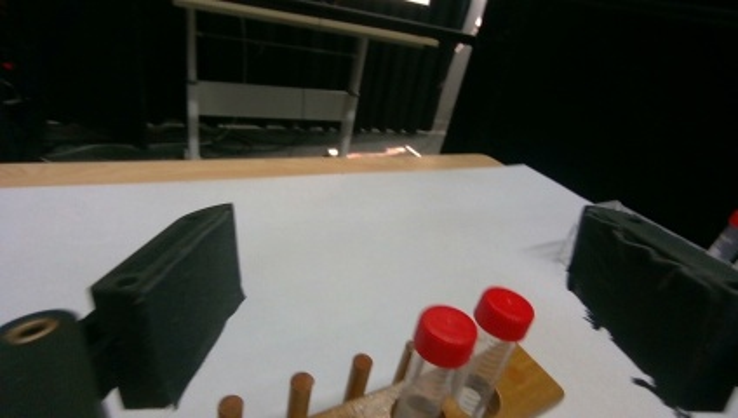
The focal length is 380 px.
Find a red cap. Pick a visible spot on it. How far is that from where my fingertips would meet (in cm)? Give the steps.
Where the fingertips would meet: at (401, 234), depth ≈ 11.4 cm
Red cap: at (444, 340), depth ≈ 12.5 cm
Forward = object depth - fingertip depth = 12.5 - 11.4 = 1.1 cm
Right of the fingertips ≈ 1.5 cm
Down from the fingertips ≈ 3.6 cm
Total distance = √(forward² + right² + down²) = √(1.1² + 1.5² + 3.6²) = 4.1 cm
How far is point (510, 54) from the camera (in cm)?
141.2
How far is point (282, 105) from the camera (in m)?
1.82
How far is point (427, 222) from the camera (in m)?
0.46
